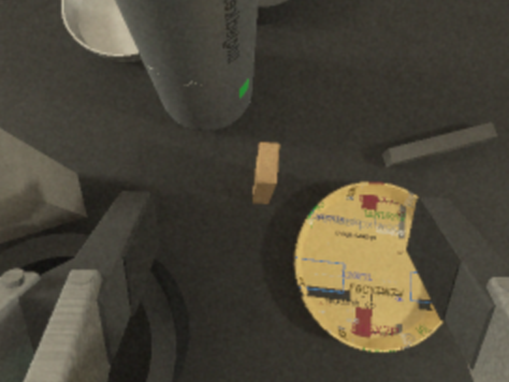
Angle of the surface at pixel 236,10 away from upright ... 0°
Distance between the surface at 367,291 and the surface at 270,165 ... 9.5 cm
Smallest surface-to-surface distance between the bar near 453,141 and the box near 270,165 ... 6.6 cm
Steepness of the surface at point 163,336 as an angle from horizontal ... 1°
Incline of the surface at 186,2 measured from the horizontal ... 90°
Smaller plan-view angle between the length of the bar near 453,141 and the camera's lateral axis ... 15°
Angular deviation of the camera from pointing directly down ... 10°
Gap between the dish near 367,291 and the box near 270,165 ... 2.1 cm
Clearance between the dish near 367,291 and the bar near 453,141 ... 1.3 cm
